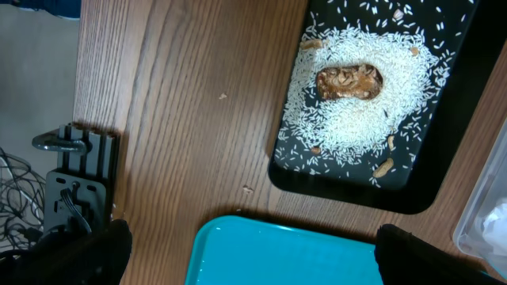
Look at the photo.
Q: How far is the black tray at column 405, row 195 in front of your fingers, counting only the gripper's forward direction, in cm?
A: 17.9
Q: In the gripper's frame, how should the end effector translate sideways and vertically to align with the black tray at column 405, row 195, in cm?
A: 18.3 to the right, 11.9 down
